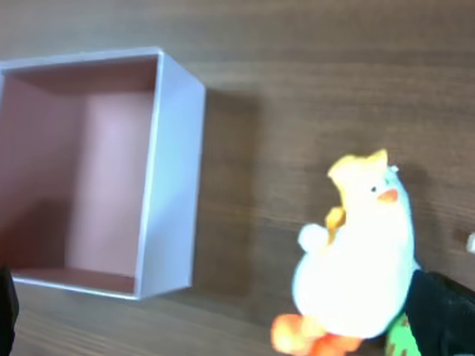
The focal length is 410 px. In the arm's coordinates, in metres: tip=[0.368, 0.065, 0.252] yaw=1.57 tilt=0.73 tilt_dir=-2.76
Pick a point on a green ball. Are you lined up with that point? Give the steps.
Green ball: pixel (397, 347)
Where the gripper would land if it went straight down: (317, 256)
Offset right in the picture ≈ 0.048 m
Offset up in the picture ≈ -0.059 m
Picture right, in the arm's axes = (cos(yaw), sin(yaw)) = (cos(1.57), sin(1.57)) = (0.001, 1.000)
Picture up, in the arm's axes = (-sin(yaw), cos(yaw)) = (-1.000, 0.001)
Move = offset right * picture right + offset up * picture up = 0.048 * (0.001, 1.000) + (-0.059) * (-1.000, 0.001) = (0.059, 0.048) m
New position = tip + move = (0.368, 0.065) + (0.059, 0.048) = (0.427, 0.113) m
Distance to move = sqrt(0.059^2 + 0.048^2) = 0.076 m
Lined up (within 0.02 m)? 0.076 >= 0.02, so no
